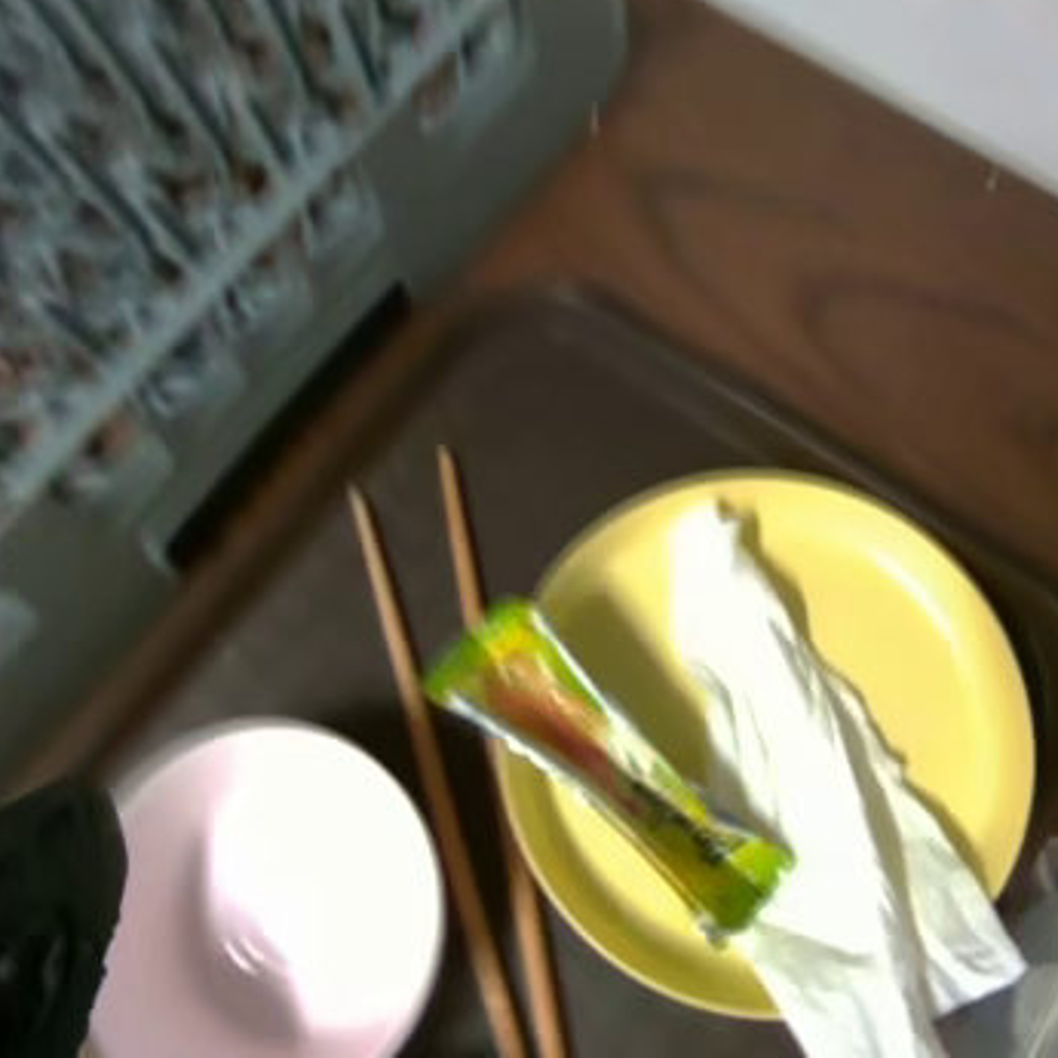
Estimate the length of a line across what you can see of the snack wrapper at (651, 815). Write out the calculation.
Actual size ≈ 13.6 cm
Endpoints: (465, 638), (756, 915)
Size in pixels = sqrt((756 - 465)^2 + (915 - 638)^2) = 402 px
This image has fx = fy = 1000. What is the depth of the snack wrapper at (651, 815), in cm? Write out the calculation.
Distance = focal length * actual size / size in pixels = 1000 * 13.6 / 402 = 33.8 cm
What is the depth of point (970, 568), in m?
0.383
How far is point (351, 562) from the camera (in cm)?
39.8
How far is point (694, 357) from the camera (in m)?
0.418
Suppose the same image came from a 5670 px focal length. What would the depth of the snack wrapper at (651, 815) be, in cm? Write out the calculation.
Distance = focal length * actual size / size in pixels = 5670 * 13.6 / 402 = 191.8 cm
